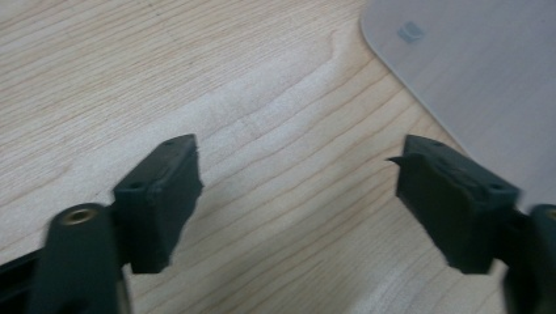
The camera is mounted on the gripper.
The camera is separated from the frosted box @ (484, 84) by 14 centimeters.
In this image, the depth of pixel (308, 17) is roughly 15 centimeters.
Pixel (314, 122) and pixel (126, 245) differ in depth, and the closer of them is pixel (126, 245).
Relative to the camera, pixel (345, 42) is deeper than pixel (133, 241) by 8 centimeters.
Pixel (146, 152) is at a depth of 12 centimeters.
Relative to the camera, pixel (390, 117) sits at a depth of 13 centimeters.
